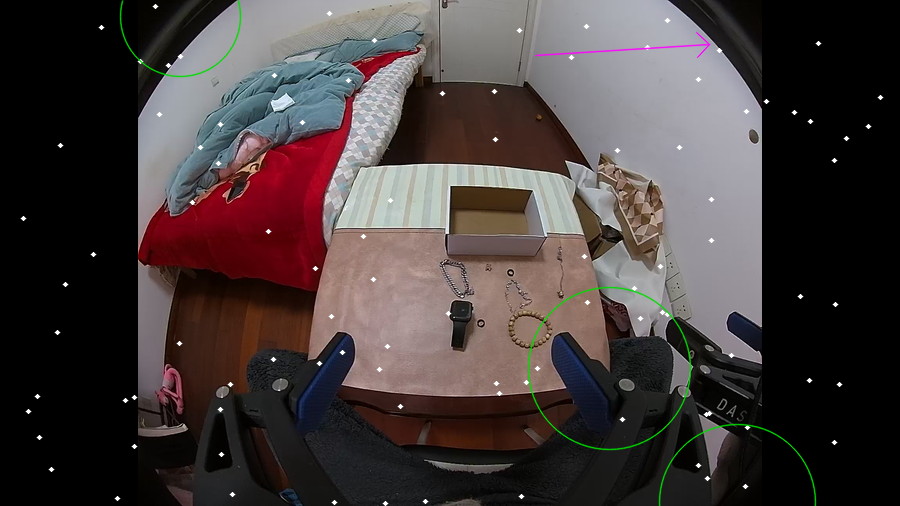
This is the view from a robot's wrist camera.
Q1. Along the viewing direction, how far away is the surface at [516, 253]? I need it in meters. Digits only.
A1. 0.460

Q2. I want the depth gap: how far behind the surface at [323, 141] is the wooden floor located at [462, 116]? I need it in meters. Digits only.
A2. 0.954

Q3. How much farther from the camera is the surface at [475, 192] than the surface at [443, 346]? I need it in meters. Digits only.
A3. 0.090

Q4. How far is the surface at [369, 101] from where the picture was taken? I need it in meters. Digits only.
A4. 0.741

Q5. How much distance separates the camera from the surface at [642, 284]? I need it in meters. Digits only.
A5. 0.709

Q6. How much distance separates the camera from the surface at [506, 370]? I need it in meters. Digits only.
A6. 0.368

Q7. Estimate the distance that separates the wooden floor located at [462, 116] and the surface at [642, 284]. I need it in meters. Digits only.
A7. 1.580

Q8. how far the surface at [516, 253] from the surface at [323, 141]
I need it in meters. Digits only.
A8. 0.637

